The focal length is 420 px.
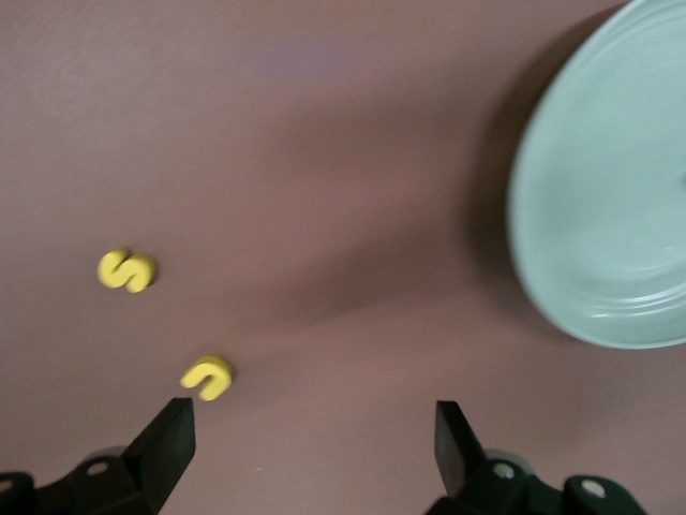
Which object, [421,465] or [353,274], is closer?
[353,274]

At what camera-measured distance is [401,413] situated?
0.282 metres

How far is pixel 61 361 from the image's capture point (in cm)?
24.4

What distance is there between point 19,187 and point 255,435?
0.199 meters

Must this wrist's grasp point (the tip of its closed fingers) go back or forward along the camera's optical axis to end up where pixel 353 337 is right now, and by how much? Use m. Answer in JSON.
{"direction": "forward", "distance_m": 0.092}

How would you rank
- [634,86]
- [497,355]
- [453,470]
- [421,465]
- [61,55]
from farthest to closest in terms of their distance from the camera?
[421,465]
[497,355]
[634,86]
[61,55]
[453,470]

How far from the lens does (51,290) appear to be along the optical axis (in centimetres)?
22.7

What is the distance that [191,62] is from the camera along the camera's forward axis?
192 millimetres

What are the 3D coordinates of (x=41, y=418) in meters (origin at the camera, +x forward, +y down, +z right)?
(0.258, 0.100, -0.191)

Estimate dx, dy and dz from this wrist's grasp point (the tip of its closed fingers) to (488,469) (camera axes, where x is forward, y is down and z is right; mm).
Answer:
(-59, -6, 47)

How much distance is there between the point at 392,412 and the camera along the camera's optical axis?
0.281 metres

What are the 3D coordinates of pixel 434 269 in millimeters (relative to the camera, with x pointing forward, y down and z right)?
(243, 6, 52)

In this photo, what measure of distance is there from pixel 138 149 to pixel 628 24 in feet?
0.793

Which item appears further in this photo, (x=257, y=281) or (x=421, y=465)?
(x=421, y=465)

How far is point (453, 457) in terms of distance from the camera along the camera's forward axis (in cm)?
12.2

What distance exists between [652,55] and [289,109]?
0.599 ft

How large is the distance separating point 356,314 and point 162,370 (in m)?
0.124

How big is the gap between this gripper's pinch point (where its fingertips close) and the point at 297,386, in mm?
106

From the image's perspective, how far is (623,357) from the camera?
0.281 meters

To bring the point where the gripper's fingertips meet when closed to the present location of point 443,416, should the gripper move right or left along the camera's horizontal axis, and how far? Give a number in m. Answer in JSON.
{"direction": "right", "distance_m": 0.042}

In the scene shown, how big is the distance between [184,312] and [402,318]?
0.129 m

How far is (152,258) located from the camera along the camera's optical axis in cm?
22.6

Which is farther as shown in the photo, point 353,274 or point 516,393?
point 516,393

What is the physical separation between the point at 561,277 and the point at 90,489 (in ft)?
0.794

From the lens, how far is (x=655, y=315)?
0.256 meters

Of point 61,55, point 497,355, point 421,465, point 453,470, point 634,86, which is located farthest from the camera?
point 421,465

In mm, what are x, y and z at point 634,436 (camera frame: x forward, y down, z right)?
(311, 134, 218)
